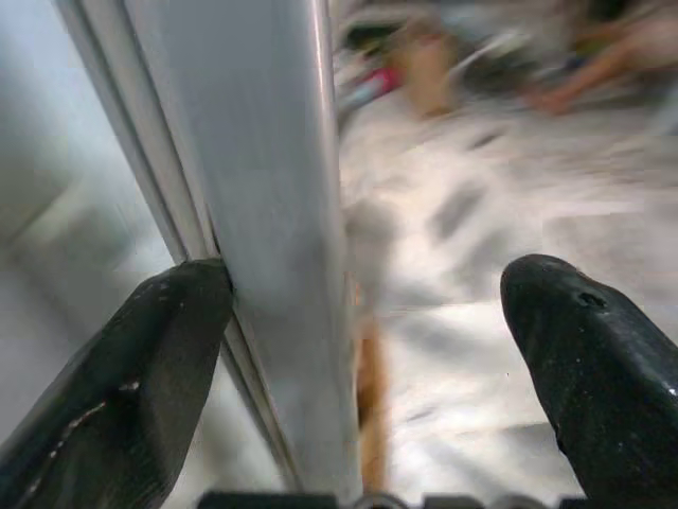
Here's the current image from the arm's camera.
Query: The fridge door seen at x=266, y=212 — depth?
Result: 8.7 centimetres
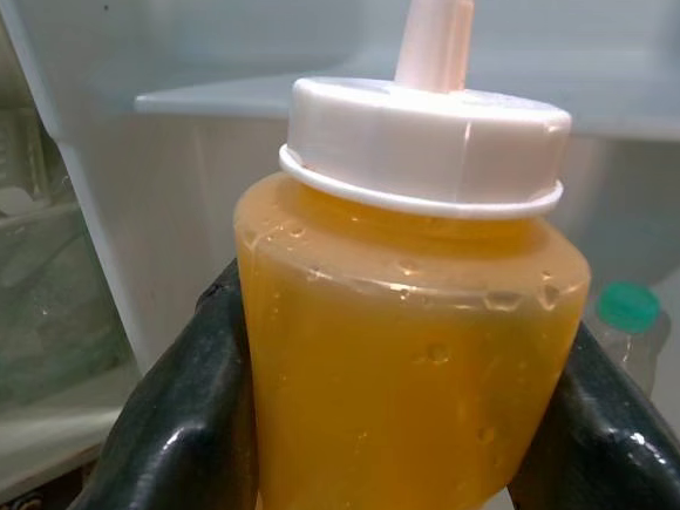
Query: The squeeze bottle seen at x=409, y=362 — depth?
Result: 5.4 centimetres
